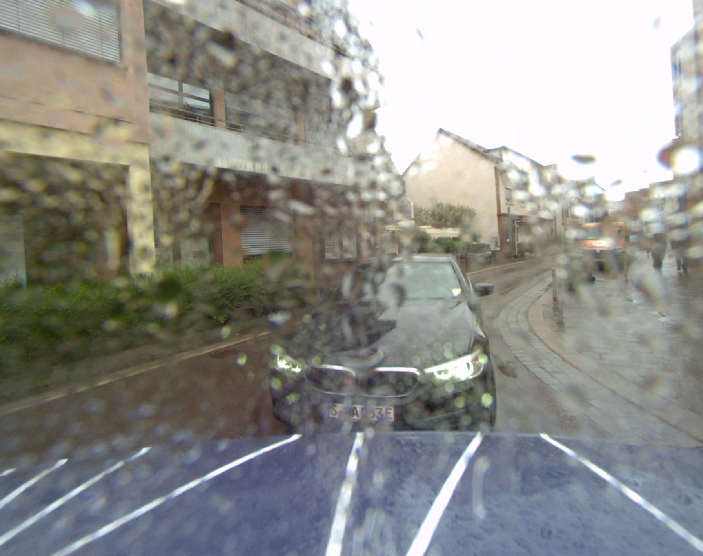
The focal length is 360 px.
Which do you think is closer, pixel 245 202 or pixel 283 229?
pixel 245 202

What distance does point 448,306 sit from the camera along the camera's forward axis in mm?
4561

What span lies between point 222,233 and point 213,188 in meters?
1.32

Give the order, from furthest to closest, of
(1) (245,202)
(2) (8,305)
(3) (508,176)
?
(3) (508,176), (1) (245,202), (2) (8,305)

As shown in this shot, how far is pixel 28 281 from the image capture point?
25.1 ft

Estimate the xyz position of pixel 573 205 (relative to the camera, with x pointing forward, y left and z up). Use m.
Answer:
(43.69, -28.06, 9.20)

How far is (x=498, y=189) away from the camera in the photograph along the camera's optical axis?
26.4m

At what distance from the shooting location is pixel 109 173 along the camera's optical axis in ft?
20.8

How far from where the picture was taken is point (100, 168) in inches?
243

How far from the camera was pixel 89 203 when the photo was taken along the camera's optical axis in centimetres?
829

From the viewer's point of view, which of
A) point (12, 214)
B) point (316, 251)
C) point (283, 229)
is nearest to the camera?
point (12, 214)

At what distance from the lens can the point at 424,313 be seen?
13.4 feet

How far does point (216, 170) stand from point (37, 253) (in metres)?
4.45

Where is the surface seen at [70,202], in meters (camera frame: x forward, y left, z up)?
(8.02, 6.22, 1.69)

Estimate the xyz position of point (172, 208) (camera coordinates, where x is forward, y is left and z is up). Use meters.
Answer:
(9.51, 4.72, 1.85)

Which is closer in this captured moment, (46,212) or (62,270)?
(46,212)

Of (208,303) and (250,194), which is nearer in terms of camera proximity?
(208,303)

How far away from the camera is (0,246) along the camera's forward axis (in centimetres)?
735

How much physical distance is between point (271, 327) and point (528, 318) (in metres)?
5.77

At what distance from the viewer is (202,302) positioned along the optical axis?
6.32 metres

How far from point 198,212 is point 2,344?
637 centimetres

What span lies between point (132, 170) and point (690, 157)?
20.7m

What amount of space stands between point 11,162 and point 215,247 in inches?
207
